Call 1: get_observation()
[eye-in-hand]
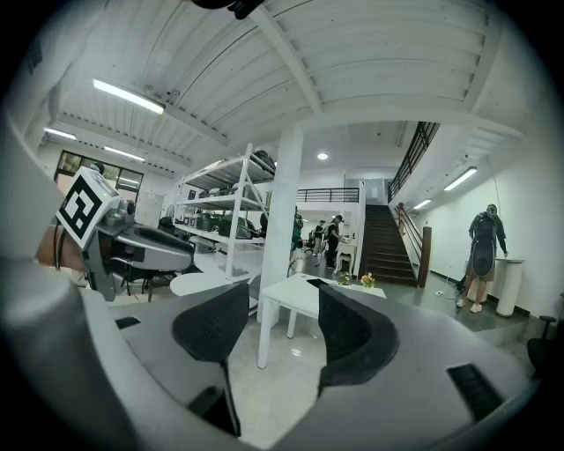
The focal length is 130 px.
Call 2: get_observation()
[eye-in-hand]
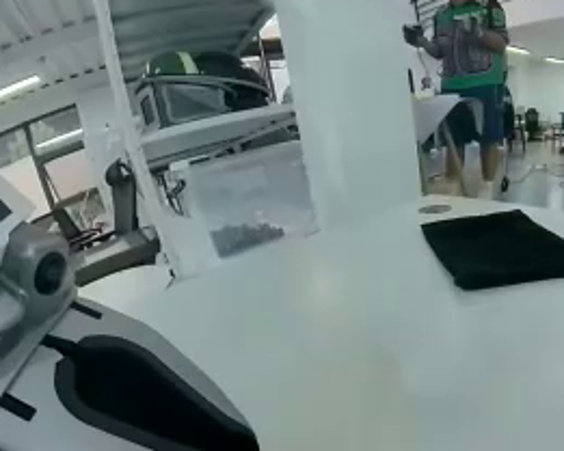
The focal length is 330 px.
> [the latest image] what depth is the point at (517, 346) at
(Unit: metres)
The point at (517, 346) sits about 0.17 m away.
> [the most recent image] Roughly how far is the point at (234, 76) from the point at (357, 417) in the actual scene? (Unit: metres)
They're about 1.03 m apart.
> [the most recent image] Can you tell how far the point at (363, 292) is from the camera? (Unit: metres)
That's 0.30 m.
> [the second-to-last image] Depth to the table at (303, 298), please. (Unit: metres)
0.77 m or so.
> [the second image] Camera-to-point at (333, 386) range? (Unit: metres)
Looks like 0.19 m.
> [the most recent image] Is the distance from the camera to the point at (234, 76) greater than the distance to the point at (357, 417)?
Yes
